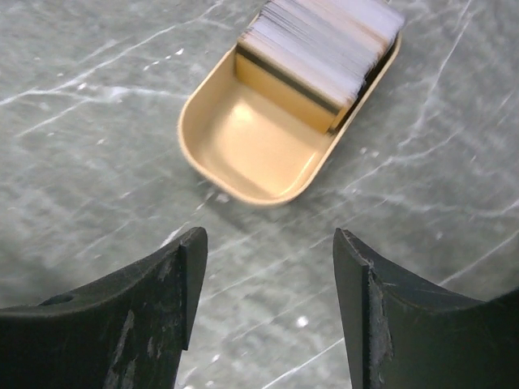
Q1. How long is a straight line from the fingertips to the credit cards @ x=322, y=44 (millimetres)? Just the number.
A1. 155

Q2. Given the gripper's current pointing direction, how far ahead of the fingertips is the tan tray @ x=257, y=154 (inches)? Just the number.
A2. 4.8

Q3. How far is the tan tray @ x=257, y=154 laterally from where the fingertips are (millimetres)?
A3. left 15

